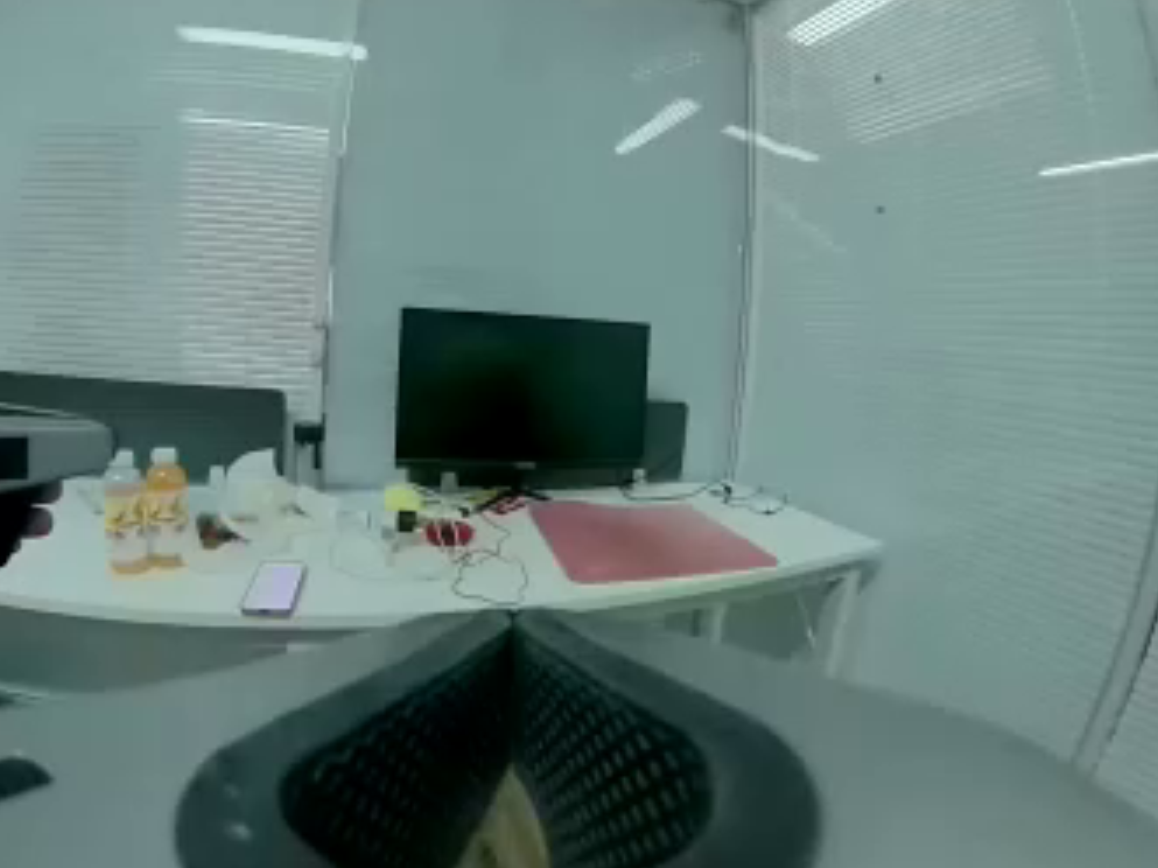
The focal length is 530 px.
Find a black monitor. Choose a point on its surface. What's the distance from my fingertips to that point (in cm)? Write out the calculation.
Where the fingertips would meet: at (476, 609), depth ~ 10.7 cm
Black monitor: at (526, 393), depth ~ 124.1 cm
Ahead = object depth - fingertip depth = 124.1 - 10.7 = 113.4 cm
Right of the fingertips ~ 4.8 cm
Down from the fingertips ~ 2.6 cm
Total distance = sqrt(ahead**2 + right**2 + down**2) = sqrt(113.4**2 + 4.8**2 + 2.6**2) = 113.5 cm
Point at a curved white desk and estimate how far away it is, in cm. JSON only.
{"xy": [435, 593], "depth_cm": 81.6}
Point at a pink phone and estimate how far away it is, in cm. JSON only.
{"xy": [278, 586], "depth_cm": 75.6}
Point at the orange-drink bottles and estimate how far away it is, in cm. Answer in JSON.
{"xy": [159, 516], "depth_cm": 75.5}
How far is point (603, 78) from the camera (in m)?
1.433
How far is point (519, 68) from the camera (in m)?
1.366
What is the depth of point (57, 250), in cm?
106.7
